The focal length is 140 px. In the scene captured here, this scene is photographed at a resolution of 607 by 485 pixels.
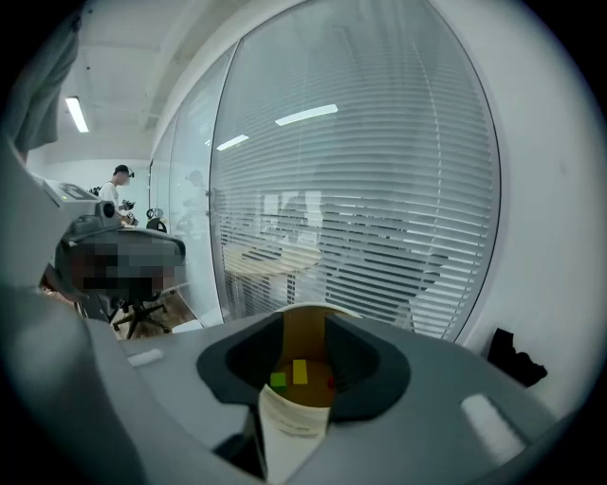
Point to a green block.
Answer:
(278, 380)

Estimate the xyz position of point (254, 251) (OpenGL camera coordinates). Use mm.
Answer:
(-202, -41, -548)

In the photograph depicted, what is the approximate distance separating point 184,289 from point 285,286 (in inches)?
52.69

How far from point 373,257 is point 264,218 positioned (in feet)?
1.245

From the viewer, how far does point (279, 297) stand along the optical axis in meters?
0.522

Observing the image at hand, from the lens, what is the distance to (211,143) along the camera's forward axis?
0.597 meters

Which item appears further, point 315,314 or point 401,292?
point 401,292

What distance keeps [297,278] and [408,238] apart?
35.0 centimetres

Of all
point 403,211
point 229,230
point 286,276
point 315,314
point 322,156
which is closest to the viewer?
point 315,314

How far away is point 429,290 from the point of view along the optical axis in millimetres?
294

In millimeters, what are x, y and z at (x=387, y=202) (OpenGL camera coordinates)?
(202, 96, -320)

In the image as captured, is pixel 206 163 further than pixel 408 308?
Yes

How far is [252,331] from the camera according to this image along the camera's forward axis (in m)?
0.074

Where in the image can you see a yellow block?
(301, 370)

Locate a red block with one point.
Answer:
[329,382]

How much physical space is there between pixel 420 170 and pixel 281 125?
45.0 cm

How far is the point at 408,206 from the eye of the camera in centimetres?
29.8

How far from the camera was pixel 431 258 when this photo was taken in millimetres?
288

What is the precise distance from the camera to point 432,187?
0.858ft

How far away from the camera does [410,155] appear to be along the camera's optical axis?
272 millimetres
